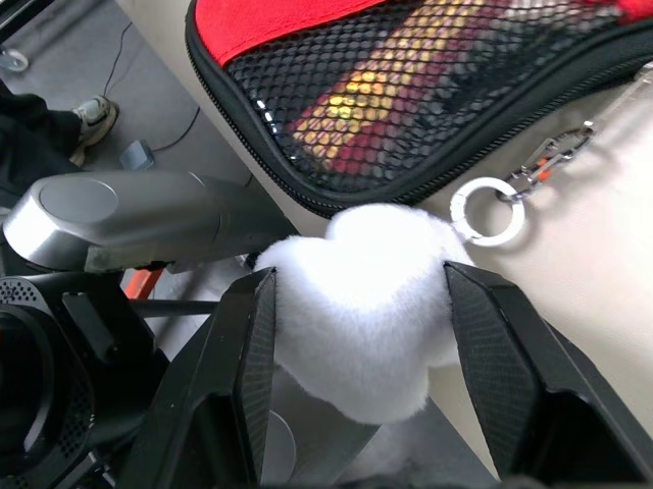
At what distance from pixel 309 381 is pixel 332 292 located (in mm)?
23

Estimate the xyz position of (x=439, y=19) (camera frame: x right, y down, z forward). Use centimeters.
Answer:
(3.8, -7.3, 12.8)

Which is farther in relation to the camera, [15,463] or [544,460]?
[15,463]

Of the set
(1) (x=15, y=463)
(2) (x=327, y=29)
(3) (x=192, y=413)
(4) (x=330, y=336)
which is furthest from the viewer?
(1) (x=15, y=463)

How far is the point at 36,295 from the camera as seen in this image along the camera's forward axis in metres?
0.214

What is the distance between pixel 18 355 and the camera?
0.619ft

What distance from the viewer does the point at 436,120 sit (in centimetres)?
12.1

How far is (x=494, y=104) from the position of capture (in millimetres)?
117

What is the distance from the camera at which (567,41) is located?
4.54 inches

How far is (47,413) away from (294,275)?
17.1 cm

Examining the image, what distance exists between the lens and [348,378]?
0.094 meters

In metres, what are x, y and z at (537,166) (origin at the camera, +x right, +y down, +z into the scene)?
(0.072, -0.026, 0.133)

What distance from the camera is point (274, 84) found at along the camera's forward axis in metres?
0.138

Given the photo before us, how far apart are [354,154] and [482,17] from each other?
59 millimetres

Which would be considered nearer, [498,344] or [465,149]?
[498,344]

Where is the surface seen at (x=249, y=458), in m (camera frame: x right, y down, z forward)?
(-0.012, 0.036, 0.068)

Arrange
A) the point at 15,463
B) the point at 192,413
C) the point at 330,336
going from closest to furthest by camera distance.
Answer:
the point at 192,413 < the point at 330,336 < the point at 15,463

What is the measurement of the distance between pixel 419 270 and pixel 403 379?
0.026 m

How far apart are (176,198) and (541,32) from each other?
0.325 metres

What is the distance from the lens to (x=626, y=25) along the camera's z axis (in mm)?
115

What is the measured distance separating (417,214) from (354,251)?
2.5cm

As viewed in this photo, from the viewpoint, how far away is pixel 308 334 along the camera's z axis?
95mm
